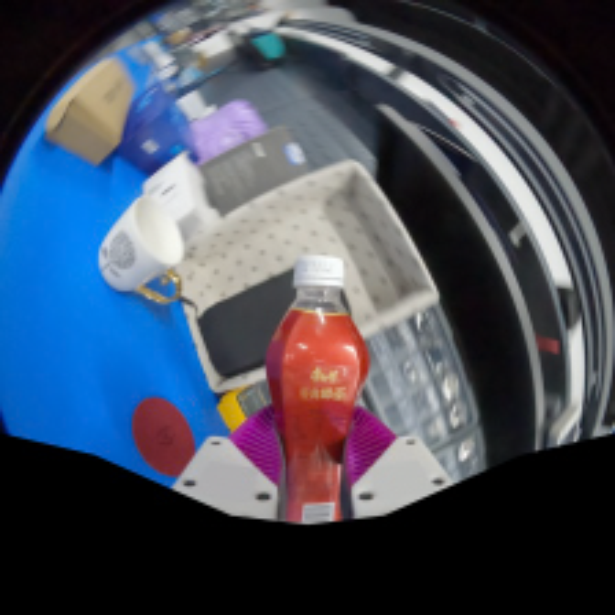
(1) Let me know the depth of the grey rectangular tray at pixel 330,234. [millimeters] Use a full sentence.
Solution: The camera's distance to the grey rectangular tray at pixel 330,234 comes out to 404 mm.
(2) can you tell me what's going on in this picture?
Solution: a gripper with purple fingers is holding a bottle of red drink over a cluttered blue table with a mug, a polka-dot bin and some boxes.
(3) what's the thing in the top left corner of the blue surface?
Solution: a brown cardboard box
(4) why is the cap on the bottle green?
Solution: it isn't green, it's white
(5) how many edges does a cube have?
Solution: 12
(6) farther from camera: the red bottle at pixel 314,399 or point 404,160? Use a full sentence.
Solution: Of the pair the red bottle at pixel 314,399 and point 404,160, the one farther out is point 404,160.
